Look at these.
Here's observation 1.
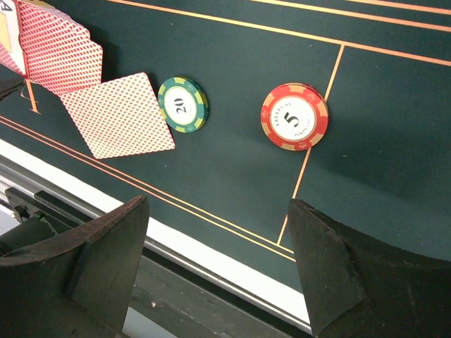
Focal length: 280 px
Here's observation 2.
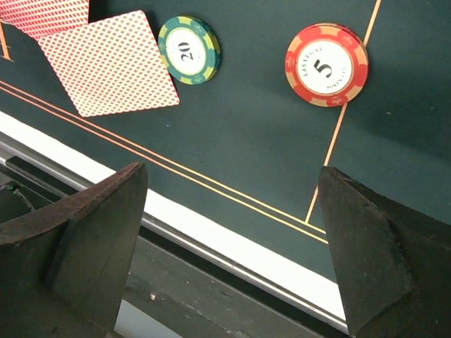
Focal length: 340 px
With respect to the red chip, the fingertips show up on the left side of the frame.
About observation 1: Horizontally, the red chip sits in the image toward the right.
